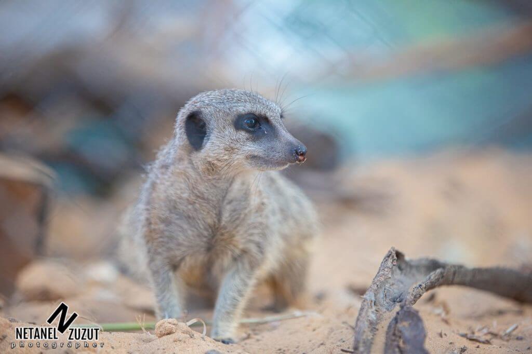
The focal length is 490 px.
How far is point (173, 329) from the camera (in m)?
1.879
